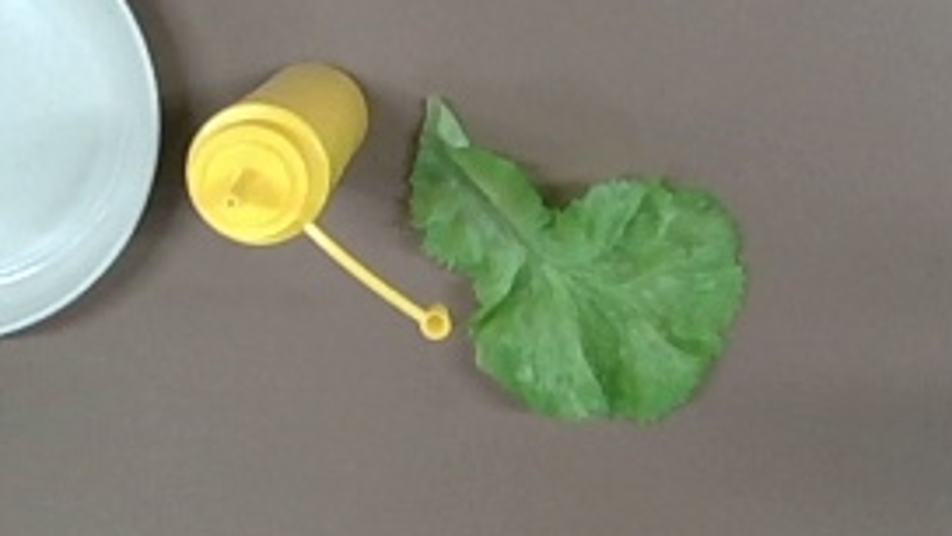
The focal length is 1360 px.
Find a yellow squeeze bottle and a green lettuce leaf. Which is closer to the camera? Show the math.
Yellow squeeze bottle: at (264, 169), depth: about 43.4 cm
Green lettuce leaf: at (607, 292), depth: about 58.2 cm
Compare the depths: 43.4 < 58.2
Closer: yellow squeeze bottle
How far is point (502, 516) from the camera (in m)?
0.618
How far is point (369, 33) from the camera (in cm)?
57.6
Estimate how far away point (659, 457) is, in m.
0.614
